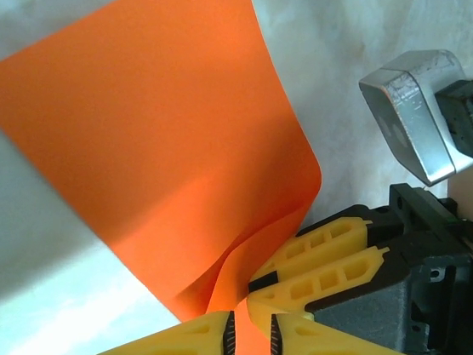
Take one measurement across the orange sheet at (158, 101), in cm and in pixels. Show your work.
True size ≈ 12.1 cm
Opposite edges: (85, 19), (282, 240)
Size in pixels = √((282 − 85)² + (240 − 19)²) = 296 px
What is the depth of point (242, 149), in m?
0.14
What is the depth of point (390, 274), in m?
0.12
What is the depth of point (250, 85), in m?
0.14
